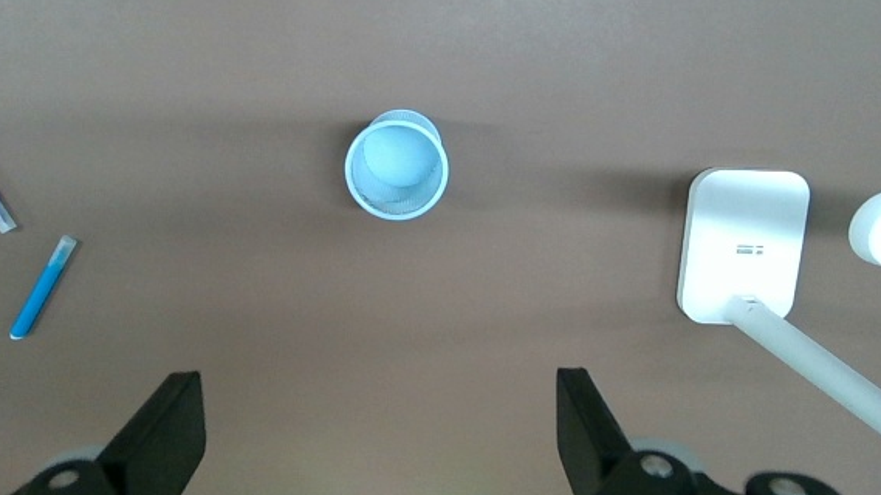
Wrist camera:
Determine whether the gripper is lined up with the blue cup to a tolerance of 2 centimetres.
Yes.

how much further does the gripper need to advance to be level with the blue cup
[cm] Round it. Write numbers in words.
Forty-four centimetres.

